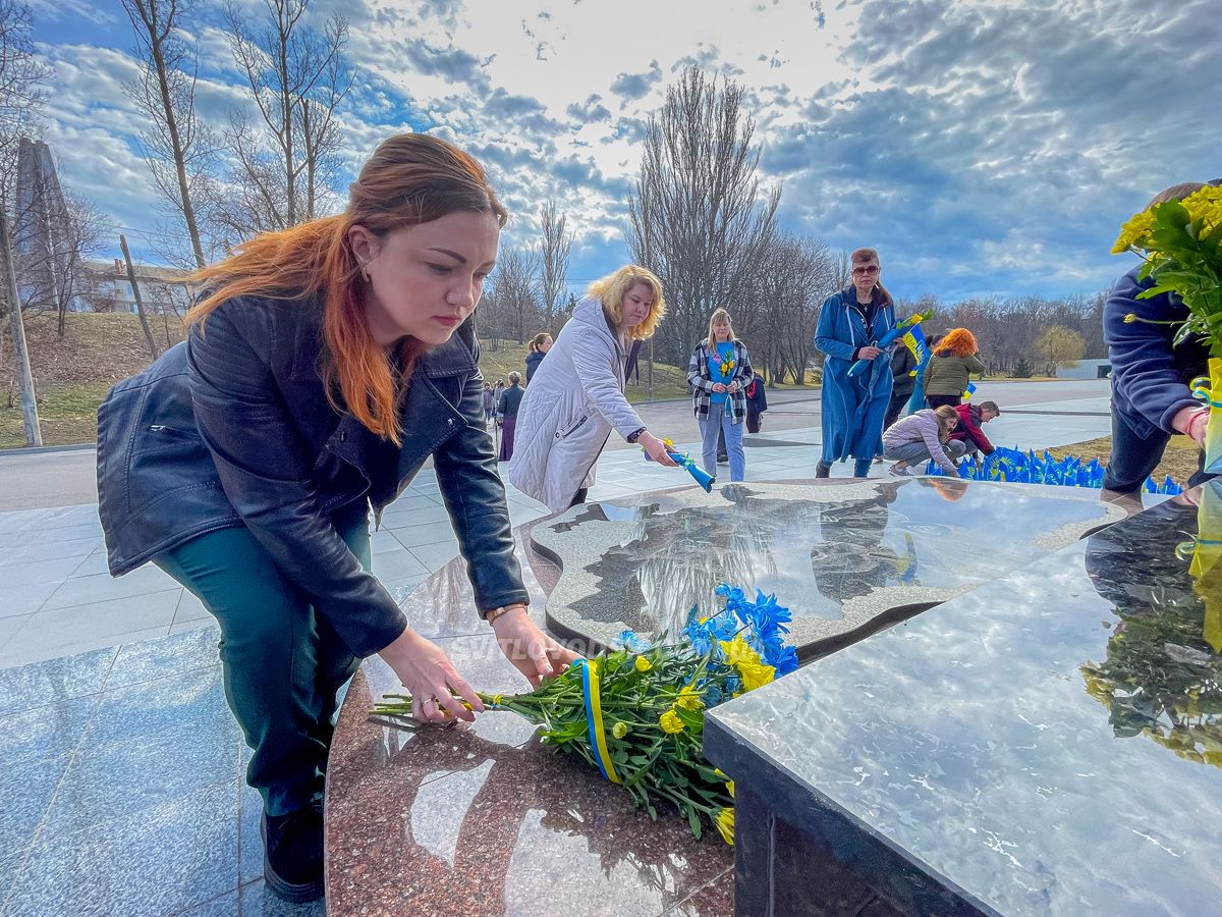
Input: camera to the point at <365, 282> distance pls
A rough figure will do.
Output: about 1.2 metres
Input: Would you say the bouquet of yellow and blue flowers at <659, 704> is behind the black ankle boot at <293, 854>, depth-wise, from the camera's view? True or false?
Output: false
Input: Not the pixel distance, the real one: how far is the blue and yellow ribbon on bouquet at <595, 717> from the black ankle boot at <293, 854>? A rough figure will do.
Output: about 0.6 metres
